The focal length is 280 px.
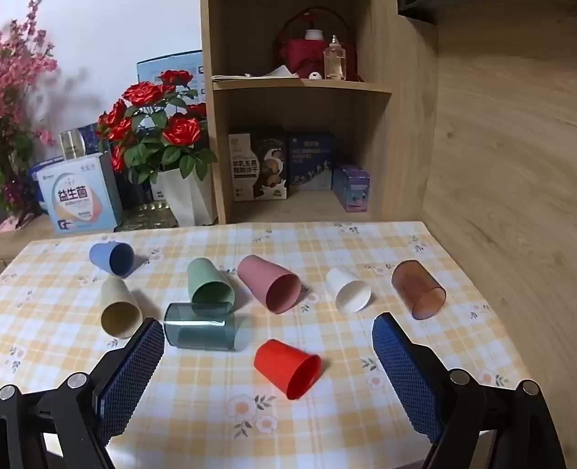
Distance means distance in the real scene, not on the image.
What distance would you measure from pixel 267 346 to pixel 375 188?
1.858ft

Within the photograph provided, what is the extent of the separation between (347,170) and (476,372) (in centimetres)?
65.3

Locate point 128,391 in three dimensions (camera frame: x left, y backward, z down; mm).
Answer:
(51, -70, 50)

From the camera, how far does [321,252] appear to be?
2.019 feet

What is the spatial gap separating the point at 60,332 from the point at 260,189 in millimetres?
693

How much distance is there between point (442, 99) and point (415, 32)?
177 mm

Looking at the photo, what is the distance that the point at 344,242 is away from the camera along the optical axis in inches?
25.63

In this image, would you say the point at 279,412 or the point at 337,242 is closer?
the point at 279,412

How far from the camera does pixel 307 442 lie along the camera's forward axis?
0.867ft

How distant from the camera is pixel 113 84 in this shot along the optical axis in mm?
792

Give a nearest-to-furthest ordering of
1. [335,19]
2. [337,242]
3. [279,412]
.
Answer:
[279,412], [337,242], [335,19]

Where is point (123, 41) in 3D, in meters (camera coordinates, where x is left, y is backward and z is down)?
(0.572, -0.715, -0.707)

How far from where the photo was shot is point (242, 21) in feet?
2.32

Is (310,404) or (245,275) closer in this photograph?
(310,404)

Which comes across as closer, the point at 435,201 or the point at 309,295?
the point at 309,295

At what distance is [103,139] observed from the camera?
0.61m

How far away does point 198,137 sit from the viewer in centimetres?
54.9

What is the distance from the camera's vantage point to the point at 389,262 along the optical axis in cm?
58.1

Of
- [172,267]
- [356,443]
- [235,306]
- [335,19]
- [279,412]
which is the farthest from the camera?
[335,19]

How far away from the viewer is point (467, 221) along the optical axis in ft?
1.75

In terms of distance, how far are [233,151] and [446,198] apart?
61.0 centimetres

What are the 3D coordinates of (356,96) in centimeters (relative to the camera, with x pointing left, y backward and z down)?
(-22.1, -80.4, -43.6)

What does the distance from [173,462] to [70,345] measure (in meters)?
0.28
